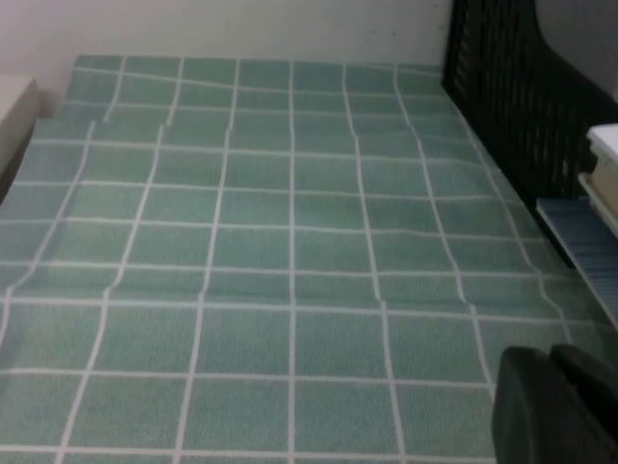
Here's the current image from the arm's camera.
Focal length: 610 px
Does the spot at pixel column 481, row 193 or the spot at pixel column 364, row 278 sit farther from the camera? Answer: the spot at pixel column 481, row 193
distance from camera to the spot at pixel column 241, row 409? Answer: 11.2 inches
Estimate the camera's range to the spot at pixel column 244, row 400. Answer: 11.3 inches
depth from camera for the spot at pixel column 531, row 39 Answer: 16.1 inches
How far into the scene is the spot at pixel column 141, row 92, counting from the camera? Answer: 20.7 inches
